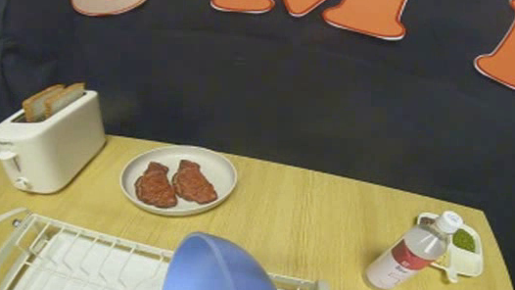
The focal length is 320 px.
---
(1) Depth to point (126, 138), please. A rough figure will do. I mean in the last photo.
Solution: Approximately 621 mm
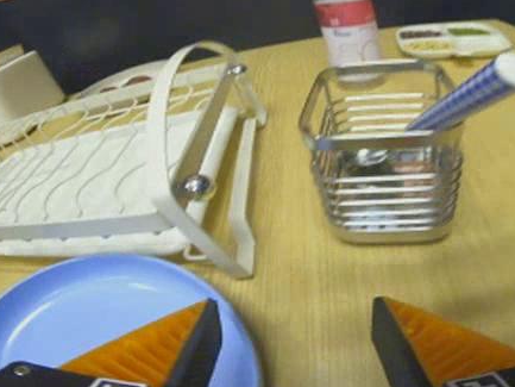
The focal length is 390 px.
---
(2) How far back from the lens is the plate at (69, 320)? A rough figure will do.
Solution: Approximately 225 mm
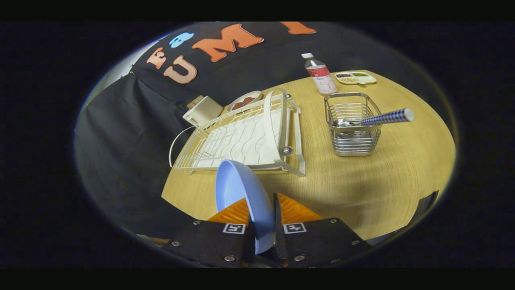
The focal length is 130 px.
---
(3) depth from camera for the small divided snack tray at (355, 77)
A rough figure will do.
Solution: Approximately 305 mm
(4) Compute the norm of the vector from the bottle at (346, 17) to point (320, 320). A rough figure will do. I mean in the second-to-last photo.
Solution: Approximately 331 mm
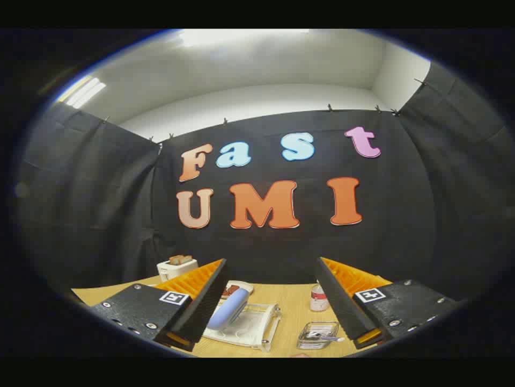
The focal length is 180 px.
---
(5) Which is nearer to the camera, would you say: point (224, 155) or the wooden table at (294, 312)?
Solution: The wooden table at (294, 312)
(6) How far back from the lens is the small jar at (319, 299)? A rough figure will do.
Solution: Approximately 391 mm
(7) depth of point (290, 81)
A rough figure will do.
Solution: Approximately 1561 mm
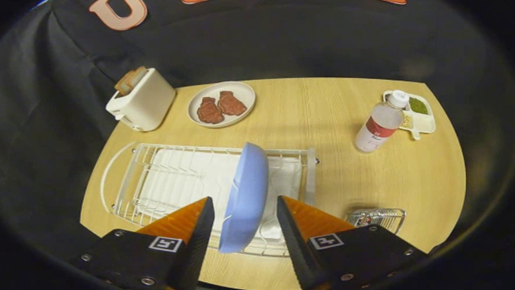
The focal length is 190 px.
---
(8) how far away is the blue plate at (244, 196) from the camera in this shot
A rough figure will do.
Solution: Approximately 164 mm
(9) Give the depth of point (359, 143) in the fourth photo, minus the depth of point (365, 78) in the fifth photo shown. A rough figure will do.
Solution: 303 mm
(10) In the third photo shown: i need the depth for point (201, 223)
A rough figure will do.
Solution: Approximately 73 mm
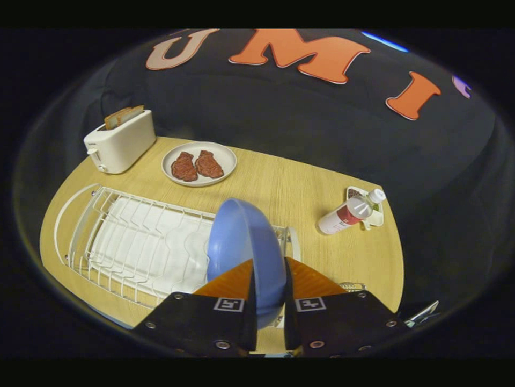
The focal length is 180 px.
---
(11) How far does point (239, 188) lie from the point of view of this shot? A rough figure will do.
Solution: Approximately 441 mm
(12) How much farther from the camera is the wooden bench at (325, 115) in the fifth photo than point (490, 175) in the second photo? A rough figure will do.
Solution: 191 mm
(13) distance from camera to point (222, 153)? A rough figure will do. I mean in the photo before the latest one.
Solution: Approximately 445 mm
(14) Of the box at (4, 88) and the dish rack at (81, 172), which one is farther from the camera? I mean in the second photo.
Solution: The box
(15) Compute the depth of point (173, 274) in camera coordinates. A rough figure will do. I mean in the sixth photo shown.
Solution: Approximately 276 mm
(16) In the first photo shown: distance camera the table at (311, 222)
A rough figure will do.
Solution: Approximately 514 mm
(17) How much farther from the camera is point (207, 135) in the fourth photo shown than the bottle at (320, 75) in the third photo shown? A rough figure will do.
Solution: 747 mm
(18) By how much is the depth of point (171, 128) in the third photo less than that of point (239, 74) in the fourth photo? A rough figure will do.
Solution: 548 mm
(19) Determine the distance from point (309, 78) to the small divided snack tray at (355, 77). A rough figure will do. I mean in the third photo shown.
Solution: Approximately 201 mm
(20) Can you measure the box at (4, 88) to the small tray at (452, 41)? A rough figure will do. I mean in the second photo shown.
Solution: Approximately 709 mm
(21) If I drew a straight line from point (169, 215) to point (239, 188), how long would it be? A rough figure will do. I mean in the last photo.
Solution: Approximately 187 mm
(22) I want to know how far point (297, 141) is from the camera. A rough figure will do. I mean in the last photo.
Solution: Approximately 524 mm
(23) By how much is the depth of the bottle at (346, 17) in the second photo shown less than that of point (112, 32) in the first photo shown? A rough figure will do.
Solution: 197 mm
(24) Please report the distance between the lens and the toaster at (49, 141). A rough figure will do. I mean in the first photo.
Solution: Approximately 434 mm
